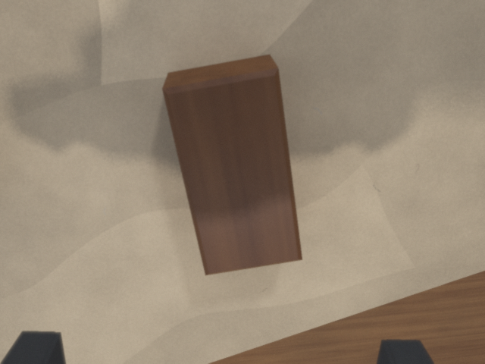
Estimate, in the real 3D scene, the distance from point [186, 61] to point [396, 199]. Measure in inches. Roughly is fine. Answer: 4 inches
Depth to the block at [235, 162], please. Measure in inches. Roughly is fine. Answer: 6 inches
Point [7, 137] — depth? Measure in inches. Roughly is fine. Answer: 6 inches
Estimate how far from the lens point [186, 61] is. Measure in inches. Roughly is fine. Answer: 6 inches
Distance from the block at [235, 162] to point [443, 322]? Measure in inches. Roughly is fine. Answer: 5 inches
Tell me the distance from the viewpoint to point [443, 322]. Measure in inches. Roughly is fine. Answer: 8 inches
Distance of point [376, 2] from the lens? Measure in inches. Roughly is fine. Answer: 6 inches
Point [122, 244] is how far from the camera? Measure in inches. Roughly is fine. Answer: 7 inches
